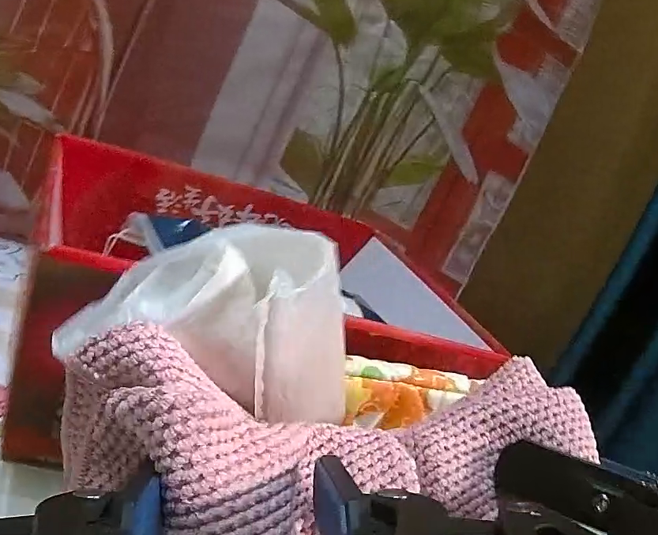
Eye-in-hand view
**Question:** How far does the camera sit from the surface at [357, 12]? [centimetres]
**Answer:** Roughly 59.0 cm.

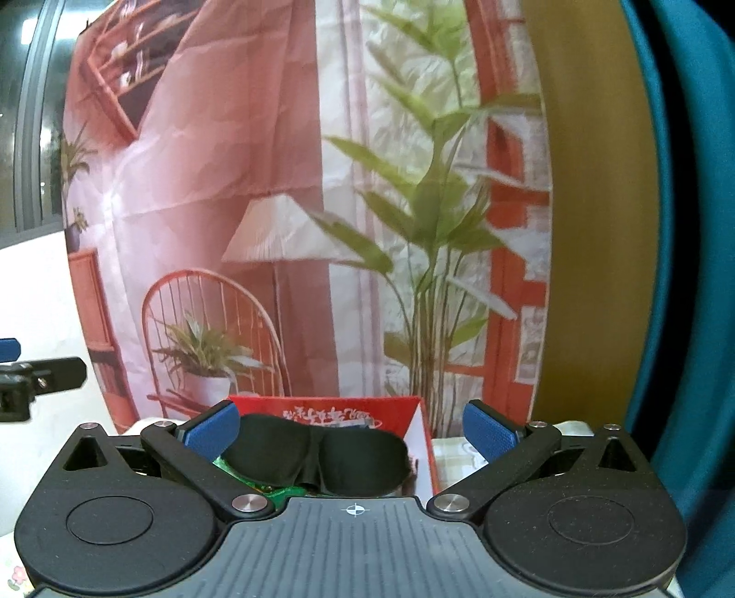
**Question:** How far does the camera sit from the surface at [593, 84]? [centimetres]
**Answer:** Roughly 39.9 cm.

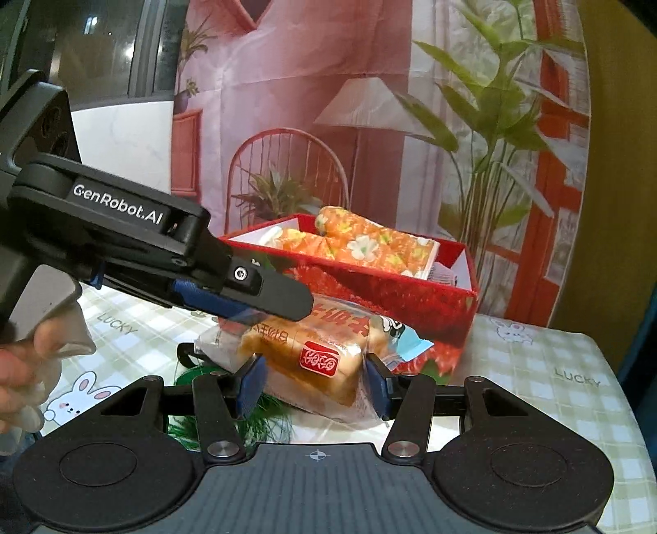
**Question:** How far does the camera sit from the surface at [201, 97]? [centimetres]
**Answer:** Roughly 83.4 cm.

